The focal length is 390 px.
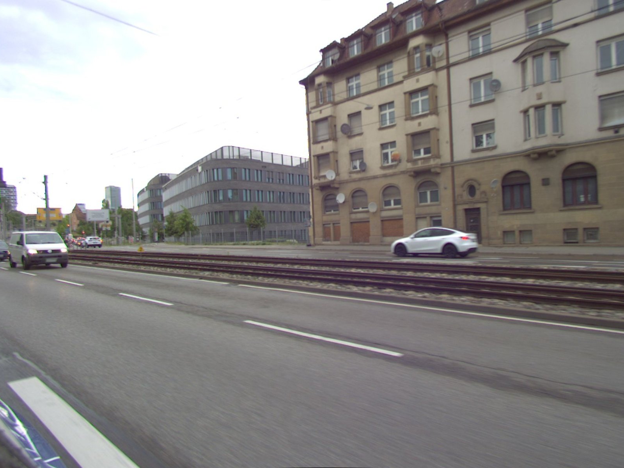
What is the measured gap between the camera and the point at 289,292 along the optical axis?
33.7 ft

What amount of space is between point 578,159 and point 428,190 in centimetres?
999

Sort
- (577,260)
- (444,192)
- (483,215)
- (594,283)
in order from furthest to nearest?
1. (444,192)
2. (483,215)
3. (577,260)
4. (594,283)

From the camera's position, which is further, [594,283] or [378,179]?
[378,179]

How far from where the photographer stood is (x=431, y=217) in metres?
29.6

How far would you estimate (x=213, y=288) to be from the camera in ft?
38.0

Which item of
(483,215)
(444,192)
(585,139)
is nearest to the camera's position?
(585,139)

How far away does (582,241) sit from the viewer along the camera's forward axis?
902 inches

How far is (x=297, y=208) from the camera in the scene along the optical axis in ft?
257

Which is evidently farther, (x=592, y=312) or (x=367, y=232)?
(x=367, y=232)

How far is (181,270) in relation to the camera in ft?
57.4

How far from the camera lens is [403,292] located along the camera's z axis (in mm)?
9292

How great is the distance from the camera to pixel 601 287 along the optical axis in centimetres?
808

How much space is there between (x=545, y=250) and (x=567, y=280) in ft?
46.5

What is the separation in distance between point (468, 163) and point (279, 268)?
60.8ft

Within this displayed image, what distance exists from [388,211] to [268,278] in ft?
67.9

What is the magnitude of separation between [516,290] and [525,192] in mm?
19437

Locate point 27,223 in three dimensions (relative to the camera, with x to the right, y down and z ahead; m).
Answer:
(-57.97, -2.06, 82.06)

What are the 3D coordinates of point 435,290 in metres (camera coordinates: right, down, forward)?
(2.92, 1.29, 9.10)

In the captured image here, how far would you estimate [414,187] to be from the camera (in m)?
30.5

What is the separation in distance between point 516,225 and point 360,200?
516 inches

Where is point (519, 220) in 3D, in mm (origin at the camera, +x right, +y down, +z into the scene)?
(13784, -895, 25265)

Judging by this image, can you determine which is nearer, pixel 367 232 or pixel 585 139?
pixel 585 139
